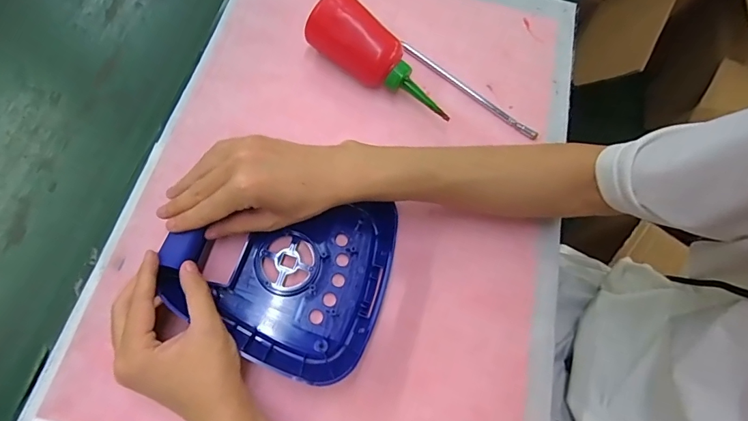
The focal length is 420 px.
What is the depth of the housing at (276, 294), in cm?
35.9
